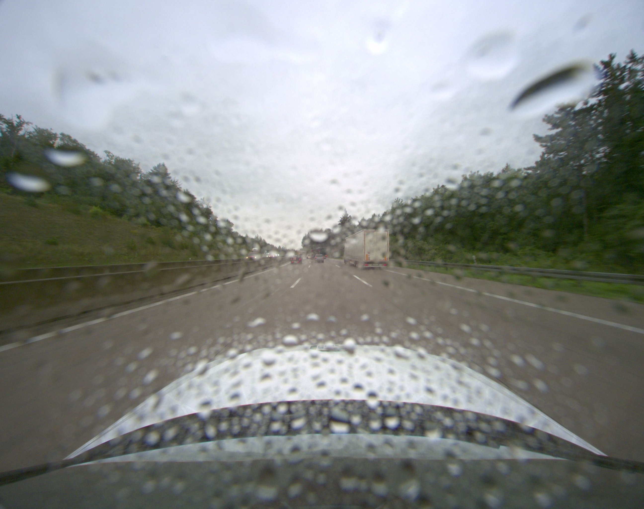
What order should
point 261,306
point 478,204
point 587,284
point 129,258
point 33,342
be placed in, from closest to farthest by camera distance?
point 33,342
point 261,306
point 587,284
point 478,204
point 129,258

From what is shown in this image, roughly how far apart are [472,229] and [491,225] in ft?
15.0

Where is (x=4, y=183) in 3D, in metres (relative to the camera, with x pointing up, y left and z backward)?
(12.62, 58.93, -44.03)

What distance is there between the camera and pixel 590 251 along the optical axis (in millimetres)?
13694

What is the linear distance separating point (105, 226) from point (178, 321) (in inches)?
2006

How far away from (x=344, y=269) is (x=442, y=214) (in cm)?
3415

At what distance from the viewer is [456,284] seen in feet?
37.9

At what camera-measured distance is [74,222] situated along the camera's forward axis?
3702cm

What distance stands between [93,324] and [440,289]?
1101 centimetres

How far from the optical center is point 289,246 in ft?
127

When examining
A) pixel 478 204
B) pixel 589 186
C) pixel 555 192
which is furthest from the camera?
pixel 478 204

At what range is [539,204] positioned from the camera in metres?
28.7

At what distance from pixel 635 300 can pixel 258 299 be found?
1175cm

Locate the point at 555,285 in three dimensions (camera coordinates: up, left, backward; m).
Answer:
(-1.30, -9.41, -9.91)

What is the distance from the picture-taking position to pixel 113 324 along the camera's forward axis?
5607 mm

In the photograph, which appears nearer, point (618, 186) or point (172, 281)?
point (172, 281)

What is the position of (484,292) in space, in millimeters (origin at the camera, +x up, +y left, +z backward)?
(-1474, -6003, -9135)

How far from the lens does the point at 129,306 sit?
7.86 meters

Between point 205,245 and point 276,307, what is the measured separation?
2758 inches

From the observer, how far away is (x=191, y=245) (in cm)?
6097

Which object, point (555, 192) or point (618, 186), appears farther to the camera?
point (555, 192)

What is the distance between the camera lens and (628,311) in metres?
6.04

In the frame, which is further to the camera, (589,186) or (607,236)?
(589,186)
